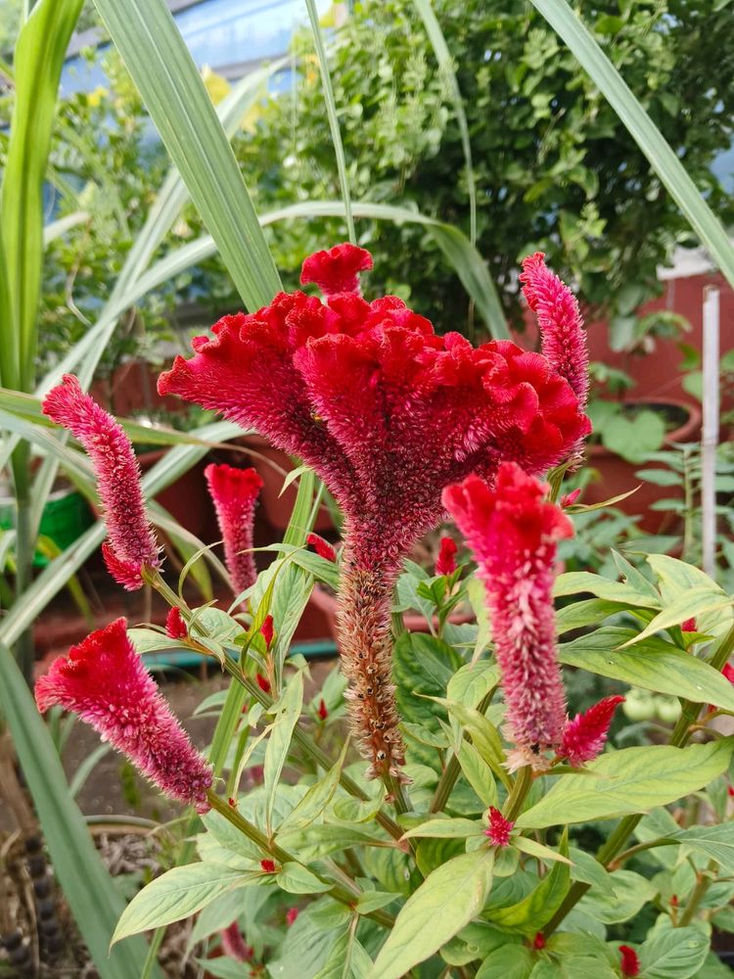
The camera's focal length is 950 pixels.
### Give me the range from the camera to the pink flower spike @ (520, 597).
Around 271 mm.

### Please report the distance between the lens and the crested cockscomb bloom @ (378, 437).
Around 340 mm.

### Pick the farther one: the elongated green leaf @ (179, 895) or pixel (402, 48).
Pixel (402, 48).

